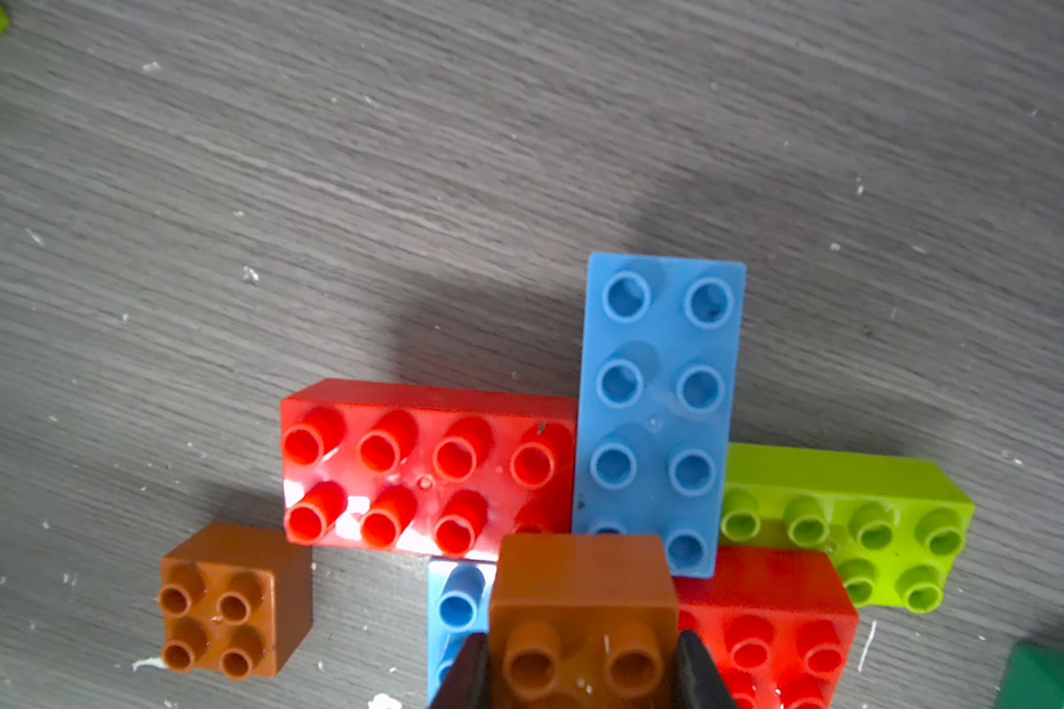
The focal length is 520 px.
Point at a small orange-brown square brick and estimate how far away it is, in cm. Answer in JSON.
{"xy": [236, 576], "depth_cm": 14.2}
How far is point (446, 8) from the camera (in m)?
0.13
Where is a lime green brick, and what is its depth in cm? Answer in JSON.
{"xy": [879, 512], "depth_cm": 12.1}
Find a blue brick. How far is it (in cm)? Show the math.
Pixel: (663, 309)
Edges: (580, 408), (729, 421)
Apparent size = √((729 - 580)² + (421 - 408)²) = 150 px
Physical size ≈ 3.1 cm
Depth = focal length × physical size / apparent size = 520 × 3.1 / 150 = 10.7 cm
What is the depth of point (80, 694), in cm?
17.5
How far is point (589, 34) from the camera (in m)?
0.13
